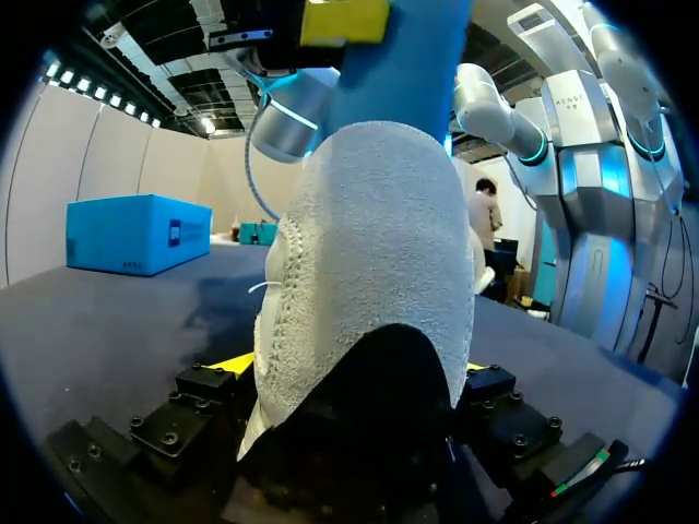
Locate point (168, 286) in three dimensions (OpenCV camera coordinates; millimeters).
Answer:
(-266, 28, 267)

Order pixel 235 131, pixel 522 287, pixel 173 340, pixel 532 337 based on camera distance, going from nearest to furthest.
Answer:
pixel 173 340 → pixel 532 337 → pixel 522 287 → pixel 235 131

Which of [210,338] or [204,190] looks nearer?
[210,338]

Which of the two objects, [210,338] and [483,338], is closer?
[210,338]

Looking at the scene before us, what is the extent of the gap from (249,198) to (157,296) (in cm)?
230.9

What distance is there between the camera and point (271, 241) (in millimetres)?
1634

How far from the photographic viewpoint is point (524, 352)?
0.181m

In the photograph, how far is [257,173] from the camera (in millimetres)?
2196

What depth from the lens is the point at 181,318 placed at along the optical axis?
0.186 metres

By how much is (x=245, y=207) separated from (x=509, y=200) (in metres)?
3.258

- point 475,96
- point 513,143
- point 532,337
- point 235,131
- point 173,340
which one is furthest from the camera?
point 235,131

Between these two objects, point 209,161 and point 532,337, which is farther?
point 209,161

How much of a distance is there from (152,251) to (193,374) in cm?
37.0

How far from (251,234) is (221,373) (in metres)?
1.696

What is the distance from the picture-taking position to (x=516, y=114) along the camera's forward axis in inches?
13.99

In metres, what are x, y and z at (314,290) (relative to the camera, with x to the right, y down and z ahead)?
(-0.009, 0.006, 0.061)

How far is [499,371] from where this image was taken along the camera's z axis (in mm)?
69

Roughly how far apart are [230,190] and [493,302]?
258.4 cm

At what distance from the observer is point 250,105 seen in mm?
4271

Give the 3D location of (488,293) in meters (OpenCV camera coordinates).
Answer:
(1.455, 0.265, 2.060)

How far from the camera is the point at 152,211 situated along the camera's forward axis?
275mm

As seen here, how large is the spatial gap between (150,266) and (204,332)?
0.250 meters

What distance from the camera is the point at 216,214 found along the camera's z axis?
2.249 m
